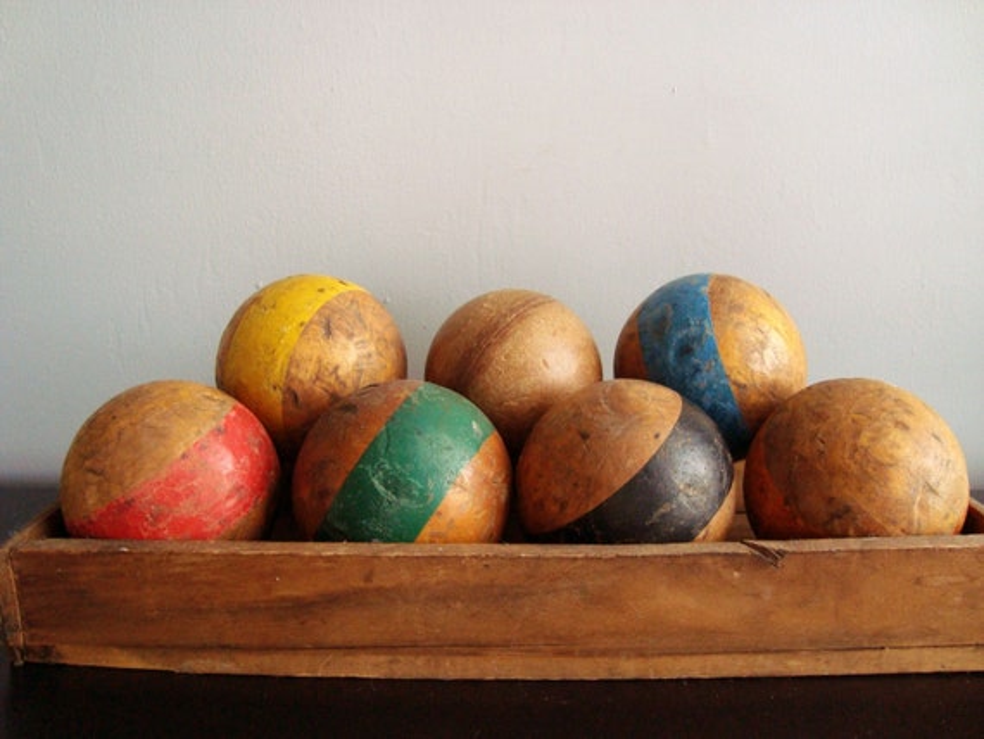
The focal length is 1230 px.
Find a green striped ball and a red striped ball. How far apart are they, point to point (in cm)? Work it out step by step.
Green striped ball: pixel (403, 468), depth ~ 47.7 cm
Red striped ball: pixel (170, 467), depth ~ 47.7 cm
Gap in the image plane ~ 9.0 cm
Depth gap = 47.7 - 47.7 = 0.0 cm
Straight-line distance = sqrt(gap in the image plane**2 + depth gap**2) = sqrt(9.0**2 + 0.0**2) = 9.0 cm
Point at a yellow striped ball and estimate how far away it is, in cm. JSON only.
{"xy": [306, 351], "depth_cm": 53.9}
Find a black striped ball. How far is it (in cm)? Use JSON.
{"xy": [625, 470], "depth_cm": 47.5}
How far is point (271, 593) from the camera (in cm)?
46.2
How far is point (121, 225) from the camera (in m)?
0.645
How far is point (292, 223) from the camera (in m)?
0.642
